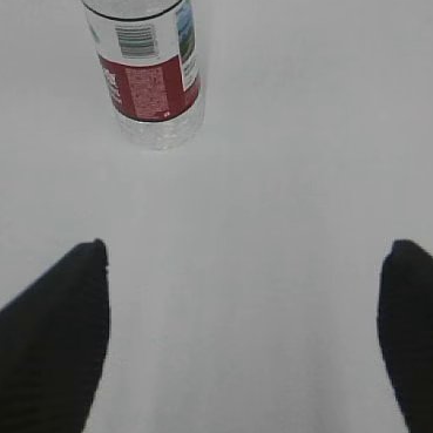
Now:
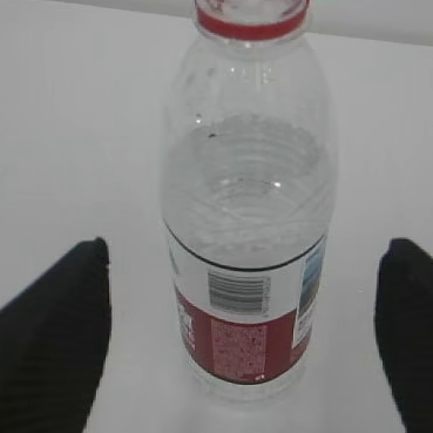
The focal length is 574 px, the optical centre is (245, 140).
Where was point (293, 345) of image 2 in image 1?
[184, 88]
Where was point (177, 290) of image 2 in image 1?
[101, 57]
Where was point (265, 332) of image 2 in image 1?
[161, 73]
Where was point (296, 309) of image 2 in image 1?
[178, 54]
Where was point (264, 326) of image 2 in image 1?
[159, 67]
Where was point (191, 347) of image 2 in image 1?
[118, 103]
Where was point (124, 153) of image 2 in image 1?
[48, 7]
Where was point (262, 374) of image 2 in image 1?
[167, 112]
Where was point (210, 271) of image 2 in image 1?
[116, 26]
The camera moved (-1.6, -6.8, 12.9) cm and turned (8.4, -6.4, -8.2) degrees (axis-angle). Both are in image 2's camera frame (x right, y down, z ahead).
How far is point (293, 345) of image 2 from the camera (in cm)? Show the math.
Match in image 1: (184, 88)
Lens distortion: small
With the camera's turn undone = (184, 88) rotated by (-8.4, 6.4, 8.2) degrees = (250, 169)
Disparity in y = 169 - 345 = -176 px
Pixels from centre = 169 - 140 = 29 px
Depth = (focal length · move down - pixels from centre · move ahead) / disparity = (574 · (-6.8) - 29 · 12.9) / (-176) = (-3903.2 - 374.1) / (-176) = -4277.3 / (-176) = 24.3 cm
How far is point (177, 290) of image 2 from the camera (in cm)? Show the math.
Match in image 1: (101, 57)
Lens distortion: small
With the camera's turn undone = (101, 57) rotated by (-8.4, 6.4, 8.2) degrees = (176, 128)
Disparity in y = 128 - 290 = -162 px
Pixels from centre = 128 - 140 = -12 px
Depth = (focal length · move down - pixels from centre · move ahead) / disparity = (574 · (-6.8) - (-12) · 12.9) / (-162) = (-3903.2 - (-154.8)) / (-162) = -3748.4 / (-162) = 23.1 cm
